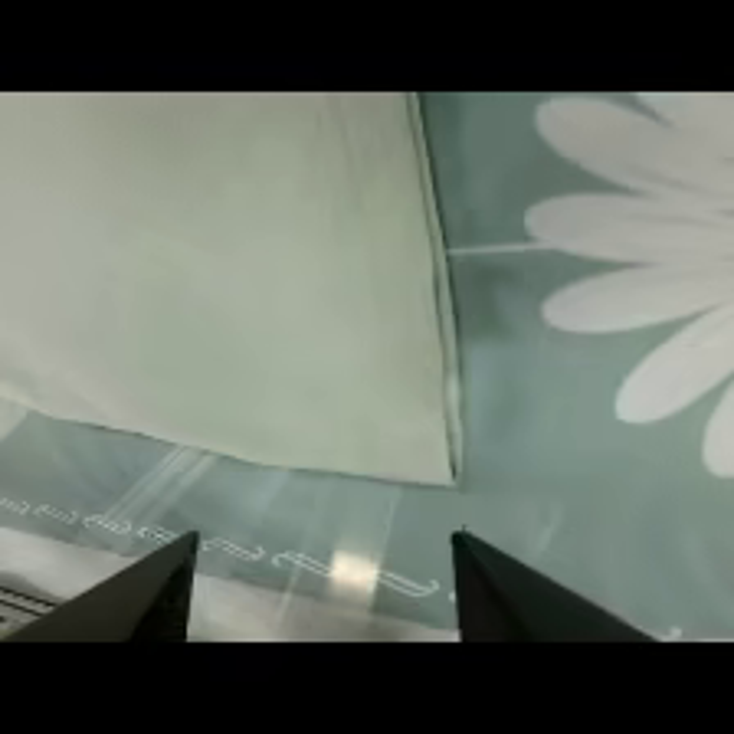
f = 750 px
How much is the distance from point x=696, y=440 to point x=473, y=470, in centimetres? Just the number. 5.7
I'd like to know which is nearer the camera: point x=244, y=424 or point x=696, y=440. point x=696, y=440
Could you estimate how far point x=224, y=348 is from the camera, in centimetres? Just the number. 22.2
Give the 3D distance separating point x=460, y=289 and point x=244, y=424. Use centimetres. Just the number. 9.4
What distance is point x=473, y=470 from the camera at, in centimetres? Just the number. 20.4
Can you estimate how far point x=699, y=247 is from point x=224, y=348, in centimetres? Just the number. 12.8
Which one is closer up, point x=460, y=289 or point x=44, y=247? point x=460, y=289
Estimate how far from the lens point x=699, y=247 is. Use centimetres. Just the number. 14.3
